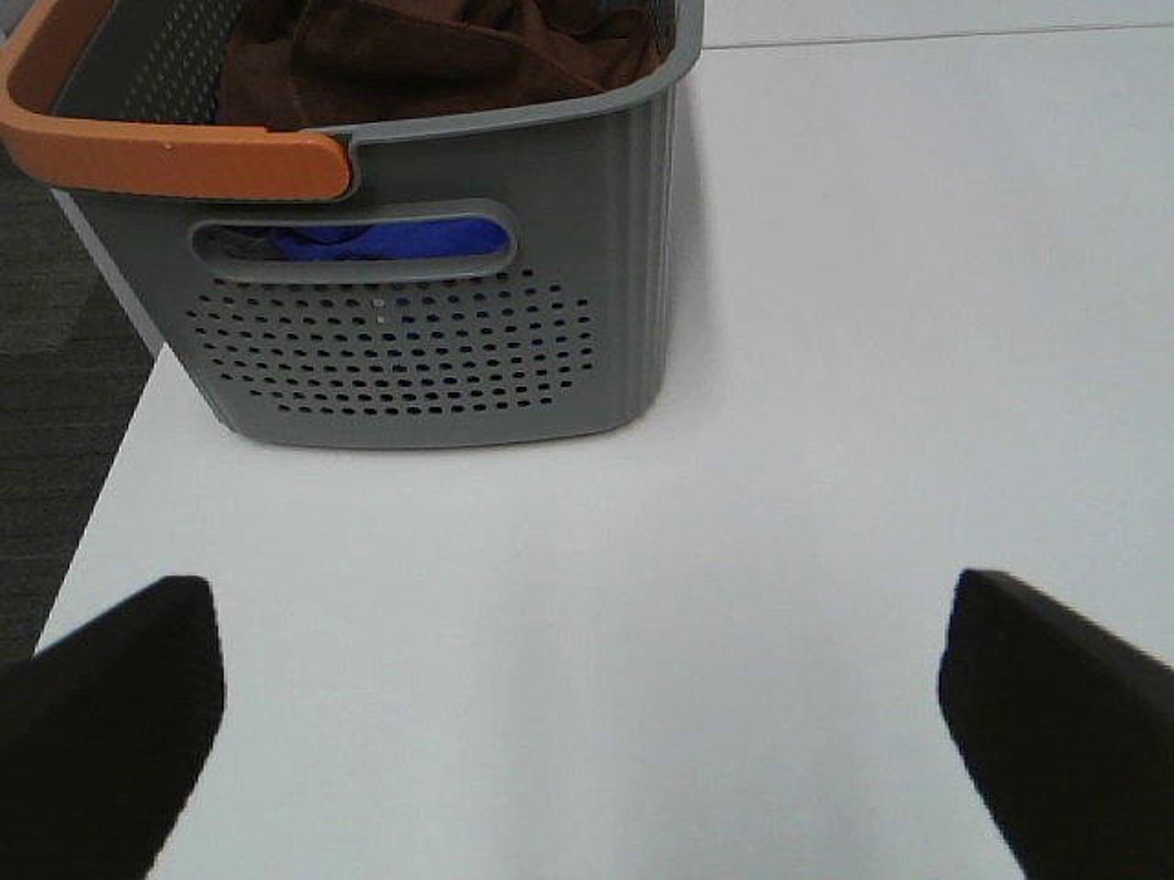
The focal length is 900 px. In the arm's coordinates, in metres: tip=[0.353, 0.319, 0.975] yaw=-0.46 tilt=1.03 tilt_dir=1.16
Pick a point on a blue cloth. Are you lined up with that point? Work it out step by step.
Blue cloth: at (360, 241)
Going straight down, the gripper lands: below the image
Gap right in the image: about -0.092 m
Gap up in the image: about 0.215 m
Image right, in the arm's axes = (cos(yaw), sin(yaw)) = (cos(-0.46), sin(-0.46)) = (0.896, -0.444)
Image up, in the arm's axes = (-sin(yaw), cos(yaw)) = (0.444, 0.896)
Move = gap right * image right + gap up * image up = -0.092 * (0.896, -0.444) + 0.215 * (0.444, 0.896) = (0.013, 0.233) m
Goal = tip + move = (0.353, 0.319) + (0.013, 0.233) = (0.366, 0.552) m
Length of the move = sqrt(0.013^2 + 0.233^2) = 0.233 m
Lined up (within 0.02 m)? 0.233 >= 0.02, so no
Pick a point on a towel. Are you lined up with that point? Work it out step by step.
Towel: at (441, 46)
Going straight down, the gripper lands: below the image
Gap right in the image: about -0.078 m
Gap up in the image: about 0.376 m
Image right, in the arm's axes = (cos(yaw), sin(yaw)) = (cos(-0.46), sin(-0.46)) = (0.896, -0.444)
Image up, in the arm's axes = (-sin(yaw), cos(yaw)) = (0.444, 0.896)
Move = gap right * image right + gap up * image up = -0.078 * (0.896, -0.444) + 0.376 * (0.444, 0.896) = (0.097, 0.372) m
Goal = tip + move = (0.353, 0.319) + (0.097, 0.372) = (0.450, 0.691) m
Length of the move = sqrt(0.097^2 + 0.372^2) = 0.384 m
Lined up (within 0.02 m)? 0.384 >= 0.02, so no
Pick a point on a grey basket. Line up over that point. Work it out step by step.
Grey basket: at (431, 347)
Going straight down, the gripper lands: below the image
Gap right in the image: about -0.074 m
Gap up in the image: about 0.206 m
Image right, in the arm's axes = (cos(yaw), sin(yaw)) = (cos(-0.46), sin(-0.46)) = (0.896, -0.444)
Image up, in the arm's axes = (-sin(yaw), cos(yaw)) = (0.444, 0.896)
Move = gap right * image right + gap up * image up = -0.074 * (0.896, -0.444) + 0.206 * (0.444, 0.896) = (0.025, 0.217) m
Goal = tip + move = (0.353, 0.319) + (0.025, 0.217) = (0.378, 0.536) m
Length of the move = sqrt(0.025^2 + 0.217^2) = 0.218 m
Lined up before the move (within 0.02 m)? 0.218 >= 0.02, so no
